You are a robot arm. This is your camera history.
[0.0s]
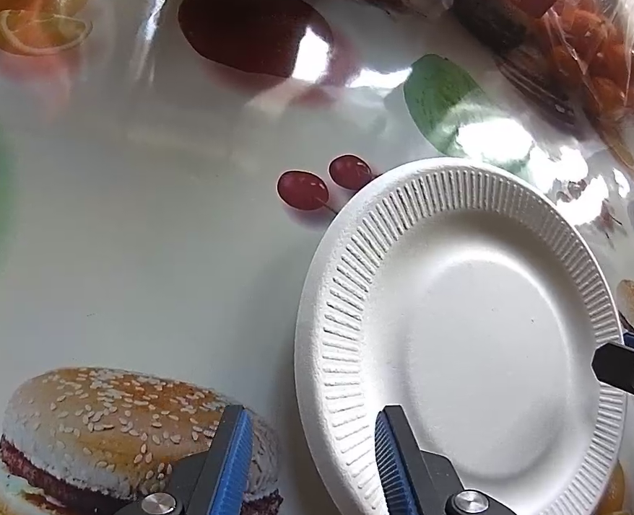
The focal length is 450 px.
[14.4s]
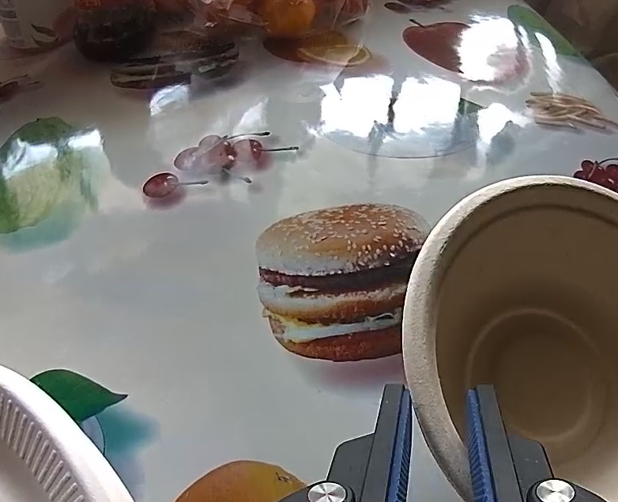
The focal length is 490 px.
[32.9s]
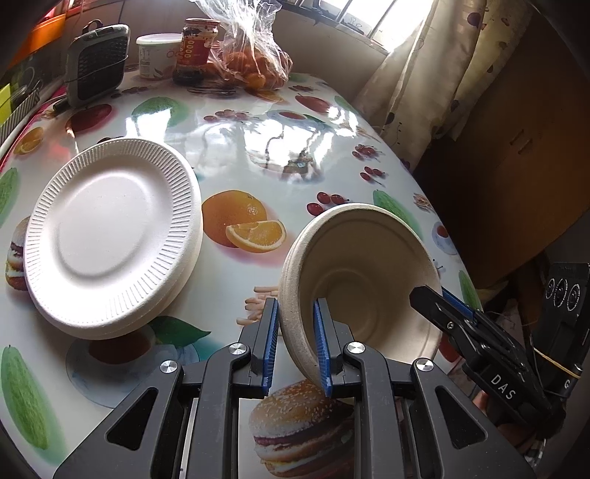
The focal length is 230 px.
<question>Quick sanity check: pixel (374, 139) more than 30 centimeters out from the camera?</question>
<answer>Yes.</answer>
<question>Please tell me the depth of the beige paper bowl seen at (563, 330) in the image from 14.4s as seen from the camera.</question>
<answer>17.4 centimeters, roughly.</answer>
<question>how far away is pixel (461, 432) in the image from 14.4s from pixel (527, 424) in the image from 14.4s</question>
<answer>Approximately 3.7 centimeters.</answer>
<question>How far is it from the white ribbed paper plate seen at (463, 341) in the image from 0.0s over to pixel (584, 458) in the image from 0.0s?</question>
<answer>Approximately 8.9 centimeters.</answer>
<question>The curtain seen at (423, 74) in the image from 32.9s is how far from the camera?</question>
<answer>Looks like 40.4 centimeters.</answer>
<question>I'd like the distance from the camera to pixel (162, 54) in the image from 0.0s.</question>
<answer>I'd estimate 17.8 centimeters.</answer>
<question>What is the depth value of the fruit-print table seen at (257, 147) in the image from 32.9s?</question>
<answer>Approximately 26.9 centimeters.</answer>
